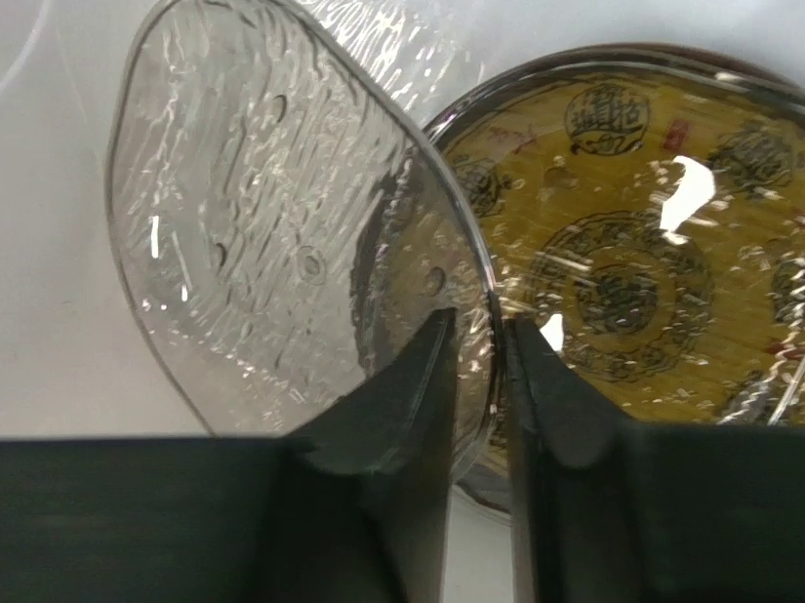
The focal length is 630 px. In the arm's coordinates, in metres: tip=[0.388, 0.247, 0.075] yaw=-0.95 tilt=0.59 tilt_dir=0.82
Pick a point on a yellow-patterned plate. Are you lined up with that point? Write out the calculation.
Yellow-patterned plate: at (684, 266)
Going straight down, the gripper lands at: (490, 282)
Error right in the image ≈ 0.052 m
Error up in the image ≈ 0.007 m
Image right, in the arm's axes = (cos(yaw), sin(yaw)) = (cos(-0.95), sin(-0.95)) = (0.582, -0.813)
Image up, in the arm's axes = (-sin(yaw), cos(yaw)) = (0.813, 0.582)
Move = error right · image right + error up · image up = 0.052 · (0.582, -0.813) + 0.007 · (0.813, 0.582) = (0.036, -0.038) m
Target = tip + move = (0.388, 0.247) + (0.036, -0.038) = (0.424, 0.209) m
Length of the move = √(0.036² + (-0.038)²) = 0.052 m
Lined up (within 0.02 m)? 0.052 ≥ 0.02, so no
